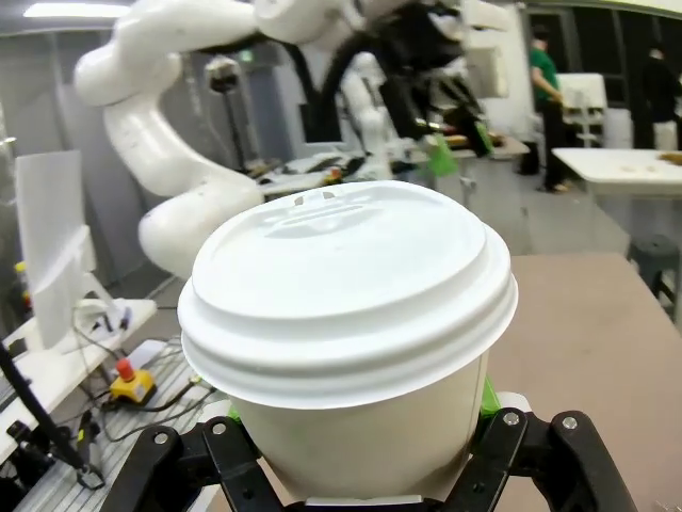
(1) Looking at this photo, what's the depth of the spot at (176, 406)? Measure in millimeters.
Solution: The camera is separated from the spot at (176, 406) by 699mm.
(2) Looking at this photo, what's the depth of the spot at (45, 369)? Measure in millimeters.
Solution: The camera is separated from the spot at (45, 369) by 711mm.
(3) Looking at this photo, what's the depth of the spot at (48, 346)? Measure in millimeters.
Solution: The camera is separated from the spot at (48, 346) by 574mm.
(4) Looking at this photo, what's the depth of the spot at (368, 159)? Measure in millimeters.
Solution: The camera is separated from the spot at (368, 159) by 2040mm.
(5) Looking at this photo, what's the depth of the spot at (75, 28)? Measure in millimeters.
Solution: The camera is separated from the spot at (75, 28) by 2108mm.
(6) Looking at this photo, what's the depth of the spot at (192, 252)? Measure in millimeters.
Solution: The camera is separated from the spot at (192, 252) by 593mm.
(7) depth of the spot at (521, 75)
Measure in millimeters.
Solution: The depth of the spot at (521, 75) is 5192mm.
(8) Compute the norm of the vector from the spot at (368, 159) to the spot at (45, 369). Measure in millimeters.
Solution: The segment joining the spot at (368, 159) and the spot at (45, 369) has a length of 1778mm.
